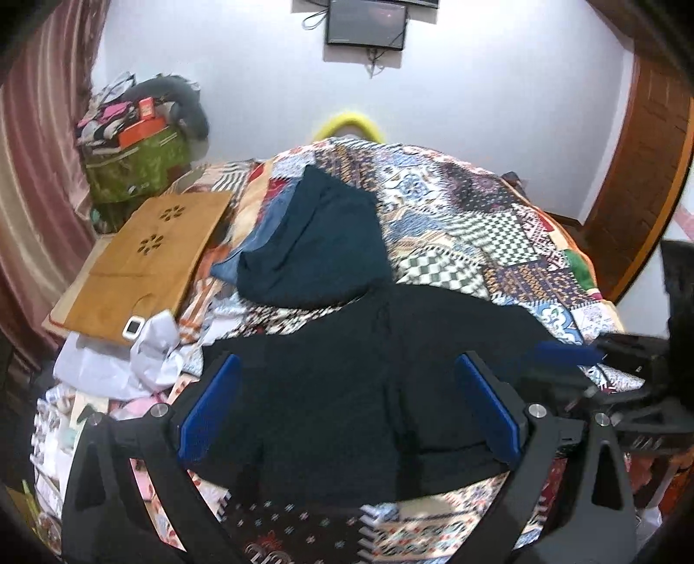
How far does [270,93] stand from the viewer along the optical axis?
1.159 metres

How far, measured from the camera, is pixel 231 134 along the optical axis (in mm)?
1309

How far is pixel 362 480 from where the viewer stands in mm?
164

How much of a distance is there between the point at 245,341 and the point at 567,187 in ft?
7.990

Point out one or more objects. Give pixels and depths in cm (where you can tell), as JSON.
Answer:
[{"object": "patchwork quilt", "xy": [477, 226], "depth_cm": 58.1}, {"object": "striped pink curtain", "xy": [34, 195]}, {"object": "green bag", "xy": [134, 169], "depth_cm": 93.9}, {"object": "pants", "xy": [369, 390], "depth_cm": 23.3}, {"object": "dark screen", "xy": [367, 21]}, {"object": "dark teal garment", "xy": [321, 242], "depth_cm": 47.6}]

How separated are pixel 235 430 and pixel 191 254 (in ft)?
1.370

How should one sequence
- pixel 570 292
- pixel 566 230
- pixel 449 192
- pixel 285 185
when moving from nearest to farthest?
1. pixel 570 292
2. pixel 285 185
3. pixel 449 192
4. pixel 566 230

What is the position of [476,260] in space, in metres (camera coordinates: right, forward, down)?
(0.228, 0.439, -0.034)

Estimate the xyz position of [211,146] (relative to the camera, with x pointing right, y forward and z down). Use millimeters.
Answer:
(-843, 1338, -821)

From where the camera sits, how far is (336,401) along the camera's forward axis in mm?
231

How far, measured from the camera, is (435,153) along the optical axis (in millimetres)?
802

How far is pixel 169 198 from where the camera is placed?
2.159 feet

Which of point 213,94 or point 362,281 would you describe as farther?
point 213,94

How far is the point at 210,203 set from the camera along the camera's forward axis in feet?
2.111

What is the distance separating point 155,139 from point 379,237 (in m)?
1.283

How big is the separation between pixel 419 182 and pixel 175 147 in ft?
4.384

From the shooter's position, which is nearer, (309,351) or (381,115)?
(309,351)

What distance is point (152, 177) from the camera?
100.7cm
